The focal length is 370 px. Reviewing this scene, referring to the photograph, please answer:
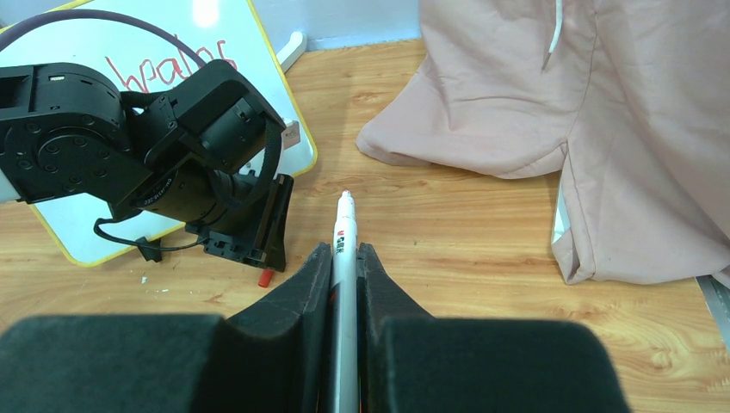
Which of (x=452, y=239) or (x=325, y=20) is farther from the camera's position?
(x=325, y=20)

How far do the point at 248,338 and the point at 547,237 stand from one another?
0.423 metres

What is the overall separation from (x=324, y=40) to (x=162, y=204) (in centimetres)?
56.2

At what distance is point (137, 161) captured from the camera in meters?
0.236

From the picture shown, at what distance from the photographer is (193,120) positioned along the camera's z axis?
0.254m

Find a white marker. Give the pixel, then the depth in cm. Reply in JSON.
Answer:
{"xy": [345, 219], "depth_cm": 15.8}

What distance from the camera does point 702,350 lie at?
31.5cm

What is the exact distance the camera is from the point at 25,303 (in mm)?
495

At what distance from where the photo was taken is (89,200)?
45.4cm

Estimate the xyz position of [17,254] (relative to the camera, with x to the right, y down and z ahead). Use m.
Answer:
(-0.521, 0.075, 0.554)

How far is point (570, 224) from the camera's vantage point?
365 mm

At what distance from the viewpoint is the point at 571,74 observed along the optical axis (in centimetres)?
37.4

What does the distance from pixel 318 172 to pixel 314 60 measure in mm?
282

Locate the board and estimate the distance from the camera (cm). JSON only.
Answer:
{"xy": [77, 232], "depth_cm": 45.9}

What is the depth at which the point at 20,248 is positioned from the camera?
560 millimetres

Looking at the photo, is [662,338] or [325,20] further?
[325,20]

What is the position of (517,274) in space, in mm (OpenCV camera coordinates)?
(163, 74, 385)

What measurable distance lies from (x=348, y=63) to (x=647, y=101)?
1.582 feet

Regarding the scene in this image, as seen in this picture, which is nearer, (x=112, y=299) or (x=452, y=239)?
(x=452, y=239)
